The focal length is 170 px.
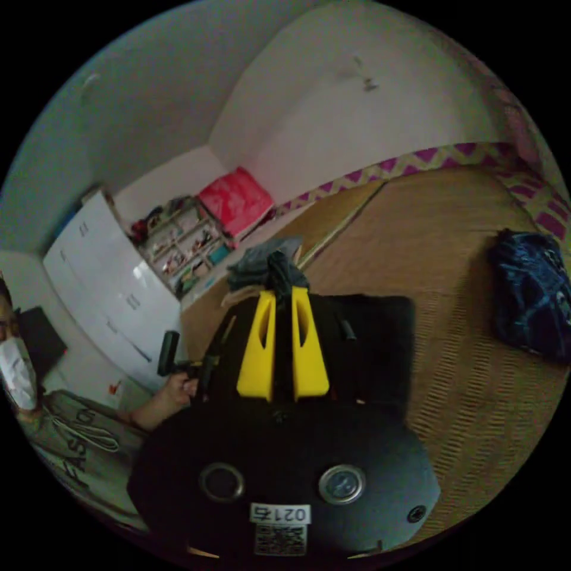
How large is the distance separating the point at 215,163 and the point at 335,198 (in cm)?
274.1

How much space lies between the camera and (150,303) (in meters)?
1.92

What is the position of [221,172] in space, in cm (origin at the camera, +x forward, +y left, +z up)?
(272.8, 131.7, 233.7)

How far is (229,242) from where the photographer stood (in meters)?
2.83

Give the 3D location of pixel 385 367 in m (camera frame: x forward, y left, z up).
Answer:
(0.257, -0.176, -0.137)

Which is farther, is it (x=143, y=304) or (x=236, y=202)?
(x=236, y=202)

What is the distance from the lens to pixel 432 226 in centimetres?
47.1

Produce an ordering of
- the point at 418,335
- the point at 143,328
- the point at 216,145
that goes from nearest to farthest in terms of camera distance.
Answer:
the point at 418,335, the point at 143,328, the point at 216,145

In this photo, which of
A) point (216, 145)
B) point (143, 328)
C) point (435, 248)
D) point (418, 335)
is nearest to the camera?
point (418, 335)

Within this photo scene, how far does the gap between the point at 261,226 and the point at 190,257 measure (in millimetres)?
1376

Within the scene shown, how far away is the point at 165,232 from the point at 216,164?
5.575ft

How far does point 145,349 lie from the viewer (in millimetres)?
1867

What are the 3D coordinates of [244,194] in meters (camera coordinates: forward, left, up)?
(2.597, 0.747, 1.656)

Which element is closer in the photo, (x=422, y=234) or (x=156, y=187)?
(x=422, y=234)

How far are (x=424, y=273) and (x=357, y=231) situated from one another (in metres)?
0.48

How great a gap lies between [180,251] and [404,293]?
3175 millimetres

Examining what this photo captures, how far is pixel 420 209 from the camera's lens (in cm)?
60.1

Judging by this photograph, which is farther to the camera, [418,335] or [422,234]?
[422,234]

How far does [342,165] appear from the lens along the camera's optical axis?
61.30 inches

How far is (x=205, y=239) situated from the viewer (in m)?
2.77

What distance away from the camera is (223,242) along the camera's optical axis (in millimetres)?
2912

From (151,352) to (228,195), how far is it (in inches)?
108.70

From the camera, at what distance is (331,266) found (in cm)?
66.1
